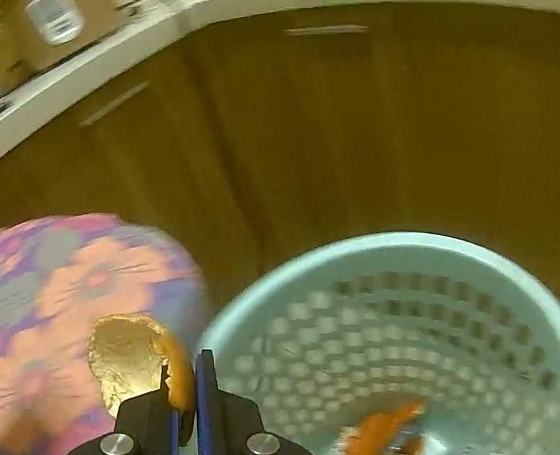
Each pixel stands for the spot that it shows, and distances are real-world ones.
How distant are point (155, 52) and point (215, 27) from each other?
133mm

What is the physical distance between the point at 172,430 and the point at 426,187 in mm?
662

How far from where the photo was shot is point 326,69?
2.092ft

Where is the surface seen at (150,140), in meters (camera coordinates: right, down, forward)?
(-0.229, -0.162, 0.703)

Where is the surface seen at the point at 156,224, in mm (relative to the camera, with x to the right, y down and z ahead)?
(-237, -7, 760)

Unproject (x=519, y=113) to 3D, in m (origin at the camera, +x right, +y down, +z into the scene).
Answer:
(0.329, -0.157, 0.465)

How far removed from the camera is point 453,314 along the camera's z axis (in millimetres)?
312

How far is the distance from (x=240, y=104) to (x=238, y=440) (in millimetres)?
794

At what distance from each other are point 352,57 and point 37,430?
61.3 centimetres

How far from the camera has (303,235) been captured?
1.03 m

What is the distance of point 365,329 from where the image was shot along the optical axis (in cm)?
35.5

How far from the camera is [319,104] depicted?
0.70 metres

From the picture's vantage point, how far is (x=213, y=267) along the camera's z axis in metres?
0.90

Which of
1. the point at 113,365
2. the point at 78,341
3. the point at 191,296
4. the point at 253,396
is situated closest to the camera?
the point at 113,365

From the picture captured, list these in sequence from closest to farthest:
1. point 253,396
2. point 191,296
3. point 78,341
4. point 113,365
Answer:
point 113,365, point 78,341, point 191,296, point 253,396

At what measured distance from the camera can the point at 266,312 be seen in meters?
0.31

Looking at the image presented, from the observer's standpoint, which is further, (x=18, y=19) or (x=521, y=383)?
(x=18, y=19)

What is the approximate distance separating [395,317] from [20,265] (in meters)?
0.36

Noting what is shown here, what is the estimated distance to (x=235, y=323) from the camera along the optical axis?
0.948 feet

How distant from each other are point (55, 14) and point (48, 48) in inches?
3.34

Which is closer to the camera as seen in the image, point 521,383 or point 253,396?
point 521,383

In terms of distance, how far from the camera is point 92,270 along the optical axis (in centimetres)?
29.1

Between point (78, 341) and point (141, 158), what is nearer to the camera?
point (78, 341)
